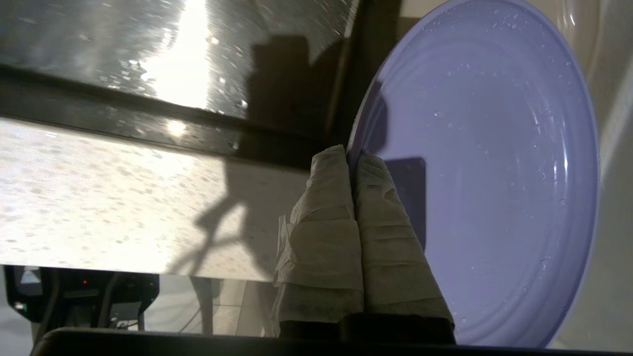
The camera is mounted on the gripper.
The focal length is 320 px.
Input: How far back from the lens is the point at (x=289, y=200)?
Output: about 10.1 in
